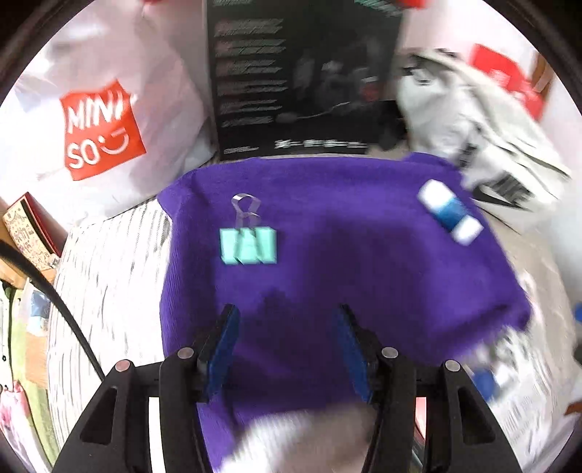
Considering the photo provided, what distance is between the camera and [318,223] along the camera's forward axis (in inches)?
8.20

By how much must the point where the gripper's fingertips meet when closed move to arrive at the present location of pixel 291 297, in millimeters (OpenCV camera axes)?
(3, -1, 38)

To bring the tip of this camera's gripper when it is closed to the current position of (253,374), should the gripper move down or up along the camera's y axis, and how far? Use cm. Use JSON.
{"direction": "down", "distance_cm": 4.8}

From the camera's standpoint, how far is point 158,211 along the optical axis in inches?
8.47

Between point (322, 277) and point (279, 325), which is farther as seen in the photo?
point (322, 277)

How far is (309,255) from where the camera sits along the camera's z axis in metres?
0.189

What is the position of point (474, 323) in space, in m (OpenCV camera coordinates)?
(0.185, 0.069, 0.156)

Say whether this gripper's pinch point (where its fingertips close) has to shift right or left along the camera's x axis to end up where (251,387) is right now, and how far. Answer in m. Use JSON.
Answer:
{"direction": "left", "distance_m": 0.024}

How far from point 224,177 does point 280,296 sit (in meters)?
0.123

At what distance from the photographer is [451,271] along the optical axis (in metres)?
0.189

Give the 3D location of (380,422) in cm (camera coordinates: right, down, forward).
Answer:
(2.6, 4.7, 4.5)

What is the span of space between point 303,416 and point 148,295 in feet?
0.519

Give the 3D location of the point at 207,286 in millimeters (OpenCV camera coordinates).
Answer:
(-61, 25, 161)

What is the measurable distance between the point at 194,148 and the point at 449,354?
33.4 cm

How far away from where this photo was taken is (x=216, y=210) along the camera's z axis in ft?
0.651

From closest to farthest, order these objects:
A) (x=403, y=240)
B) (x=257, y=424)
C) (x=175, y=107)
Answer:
(x=257, y=424)
(x=175, y=107)
(x=403, y=240)

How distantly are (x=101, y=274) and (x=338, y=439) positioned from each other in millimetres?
261

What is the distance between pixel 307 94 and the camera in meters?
0.200

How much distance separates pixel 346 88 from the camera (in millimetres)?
198

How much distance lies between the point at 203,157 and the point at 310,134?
0.136 m

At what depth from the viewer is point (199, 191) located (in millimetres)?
190

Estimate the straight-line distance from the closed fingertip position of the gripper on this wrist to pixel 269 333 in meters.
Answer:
0.035

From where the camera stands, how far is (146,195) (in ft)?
0.670

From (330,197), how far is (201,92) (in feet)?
0.602

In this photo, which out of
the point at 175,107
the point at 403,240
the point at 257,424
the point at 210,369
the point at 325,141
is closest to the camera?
the point at 210,369

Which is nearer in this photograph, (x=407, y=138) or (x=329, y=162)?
(x=329, y=162)

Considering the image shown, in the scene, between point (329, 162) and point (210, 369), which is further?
point (329, 162)
